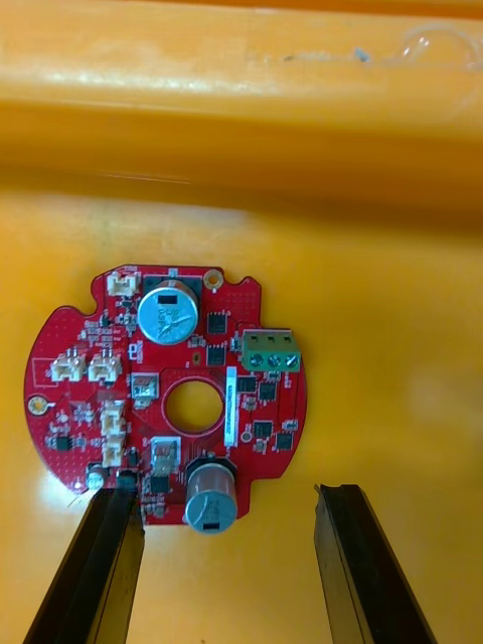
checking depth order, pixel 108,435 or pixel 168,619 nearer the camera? Pixel 108,435
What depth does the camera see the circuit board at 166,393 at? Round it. ~5 inches
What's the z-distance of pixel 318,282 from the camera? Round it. ~5 inches
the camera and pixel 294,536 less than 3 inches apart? No
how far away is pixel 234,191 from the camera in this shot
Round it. ~5 inches
